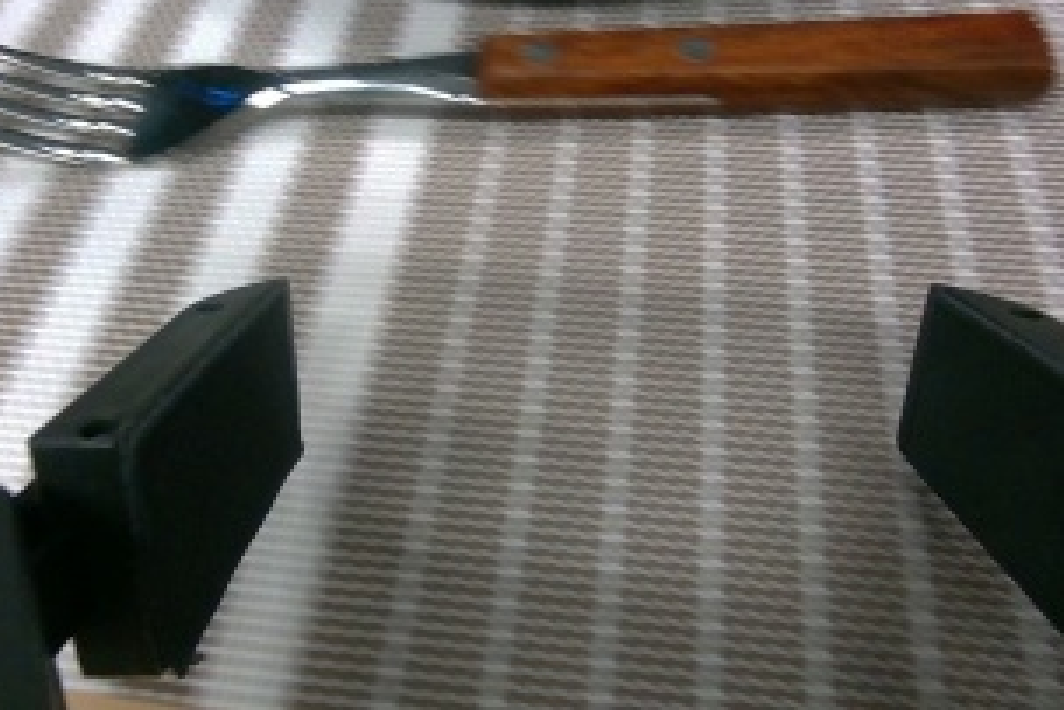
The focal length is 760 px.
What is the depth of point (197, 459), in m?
0.070
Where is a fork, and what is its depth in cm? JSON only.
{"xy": [64, 110], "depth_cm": 14.6}
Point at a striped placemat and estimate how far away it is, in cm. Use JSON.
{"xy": [610, 515], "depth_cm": 10.1}
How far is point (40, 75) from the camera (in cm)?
15.1
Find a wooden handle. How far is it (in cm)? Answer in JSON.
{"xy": [936, 61], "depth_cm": 12.6}
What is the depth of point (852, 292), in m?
0.116
